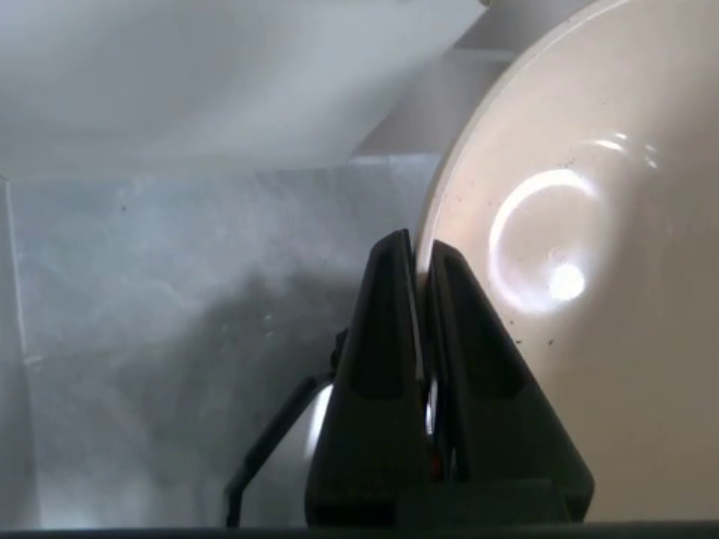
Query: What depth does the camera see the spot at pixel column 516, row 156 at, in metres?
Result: I'd estimate 0.141 metres.
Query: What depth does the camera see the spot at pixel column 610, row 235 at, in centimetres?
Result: That's 16.2 centimetres.
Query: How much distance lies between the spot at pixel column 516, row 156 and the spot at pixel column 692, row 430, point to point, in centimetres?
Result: It's about 10.4 centimetres.
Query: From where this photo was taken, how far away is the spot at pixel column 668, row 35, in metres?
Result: Estimated at 0.121 metres.
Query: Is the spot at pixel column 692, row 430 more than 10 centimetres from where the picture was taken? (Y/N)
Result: Y
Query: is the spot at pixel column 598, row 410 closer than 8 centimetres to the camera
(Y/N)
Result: N
